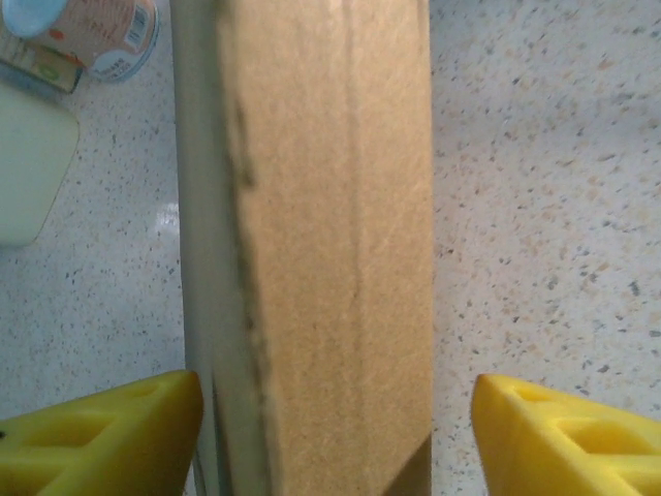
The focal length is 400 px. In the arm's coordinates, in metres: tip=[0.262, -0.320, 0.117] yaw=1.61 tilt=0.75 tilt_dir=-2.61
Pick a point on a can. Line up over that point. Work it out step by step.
Can: at (106, 36)
Going straight down, the gripper lands at: (428, 356)
Gap right in the image ≈ -0.199 m
Gap up in the image ≈ 0.204 m
Image right, in the arm's axes = (cos(yaw), sin(yaw)) = (cos(1.61), sin(1.61)) = (-0.039, 0.999)
Image up, in the arm's axes = (-sin(yaw), cos(yaw)) = (-0.999, -0.039)
Move = gap right × image right + gap up × image up = -0.199 × (-0.039, 0.999) + 0.204 × (-0.999, -0.039) = (-0.196, -0.207) m
Goal = tip + move = (0.262, -0.320) + (-0.196, -0.207) = (0.066, -0.527) m
Length of the move = √((-0.196)² + (-0.207)²) = 0.285 m
Already lined up (within 0.02 m)? 0.285 ≥ 0.02, so no
